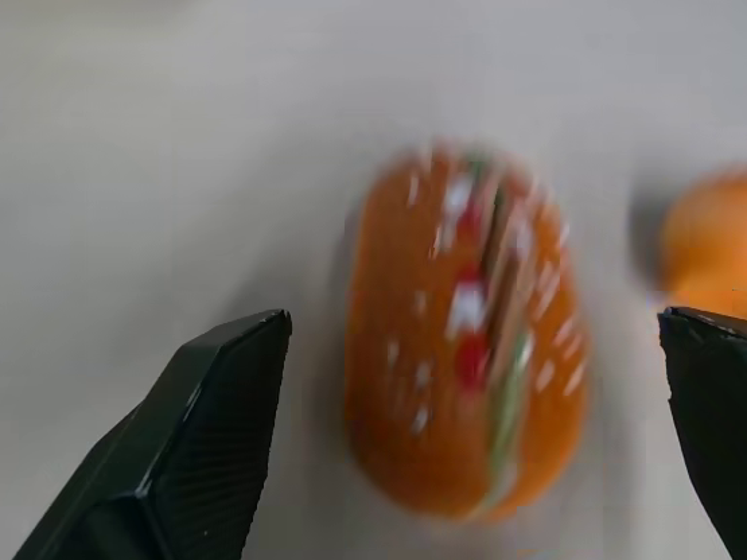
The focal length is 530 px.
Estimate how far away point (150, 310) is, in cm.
11.0
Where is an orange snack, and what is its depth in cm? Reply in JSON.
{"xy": [465, 409], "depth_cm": 9.8}
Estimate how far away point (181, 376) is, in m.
0.069
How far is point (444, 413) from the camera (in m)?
0.097
